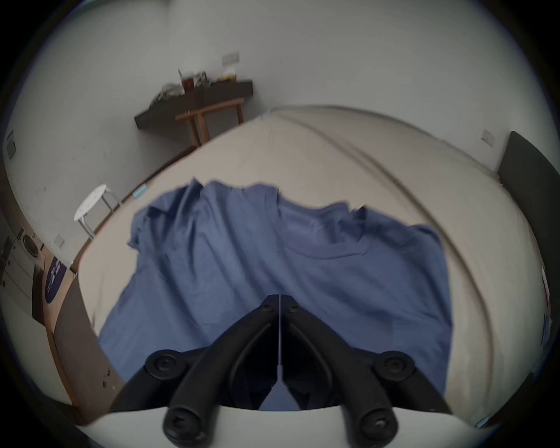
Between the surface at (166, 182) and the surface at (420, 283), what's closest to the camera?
surface at (420, 283)

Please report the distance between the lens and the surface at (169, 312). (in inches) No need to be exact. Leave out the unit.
6

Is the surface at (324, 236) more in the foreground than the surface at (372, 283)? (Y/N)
N

